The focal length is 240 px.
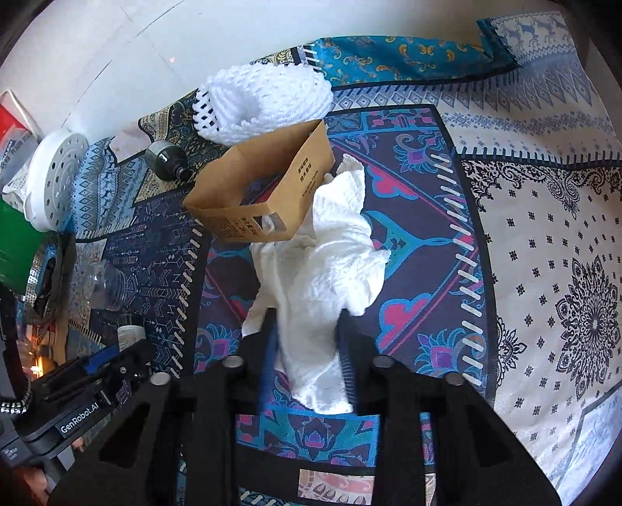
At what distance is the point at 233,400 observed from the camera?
0.06m

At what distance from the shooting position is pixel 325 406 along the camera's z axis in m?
0.10

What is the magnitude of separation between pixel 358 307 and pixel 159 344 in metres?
0.16

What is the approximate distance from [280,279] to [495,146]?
0.633 ft

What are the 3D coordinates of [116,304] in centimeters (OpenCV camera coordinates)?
(-19.6, 5.0, 19.0)

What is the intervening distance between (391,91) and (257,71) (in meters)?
0.13

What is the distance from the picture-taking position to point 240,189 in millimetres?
173

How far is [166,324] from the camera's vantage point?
0.17 m

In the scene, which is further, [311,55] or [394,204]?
[311,55]

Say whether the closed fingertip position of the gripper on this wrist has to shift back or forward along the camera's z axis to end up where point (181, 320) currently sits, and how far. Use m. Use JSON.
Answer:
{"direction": "forward", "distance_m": 0.032}

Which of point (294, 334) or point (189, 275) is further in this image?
point (189, 275)

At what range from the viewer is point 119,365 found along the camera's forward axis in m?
0.11

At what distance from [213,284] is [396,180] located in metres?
0.15

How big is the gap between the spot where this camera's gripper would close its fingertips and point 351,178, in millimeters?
87

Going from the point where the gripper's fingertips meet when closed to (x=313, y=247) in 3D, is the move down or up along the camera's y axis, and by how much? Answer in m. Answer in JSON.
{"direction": "up", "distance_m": 0.041}

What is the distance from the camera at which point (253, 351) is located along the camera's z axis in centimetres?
8.5

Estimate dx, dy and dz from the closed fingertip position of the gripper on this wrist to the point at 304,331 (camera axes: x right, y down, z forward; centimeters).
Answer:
(-0.1, -0.3, -2.5)

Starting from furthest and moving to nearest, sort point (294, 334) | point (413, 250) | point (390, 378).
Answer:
point (413, 250), point (294, 334), point (390, 378)

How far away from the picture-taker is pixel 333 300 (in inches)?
4.16

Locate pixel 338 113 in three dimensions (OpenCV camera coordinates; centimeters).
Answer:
(3.0, -13.0, 18.7)

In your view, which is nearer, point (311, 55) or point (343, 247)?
point (343, 247)

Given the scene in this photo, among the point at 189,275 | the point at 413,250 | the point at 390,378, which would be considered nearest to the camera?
the point at 390,378

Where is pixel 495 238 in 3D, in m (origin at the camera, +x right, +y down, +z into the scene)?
(0.118, -0.012, 0.112)

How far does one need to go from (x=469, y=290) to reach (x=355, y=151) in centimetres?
12.4

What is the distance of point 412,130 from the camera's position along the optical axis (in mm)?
157

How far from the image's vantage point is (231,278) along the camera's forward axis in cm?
15.9
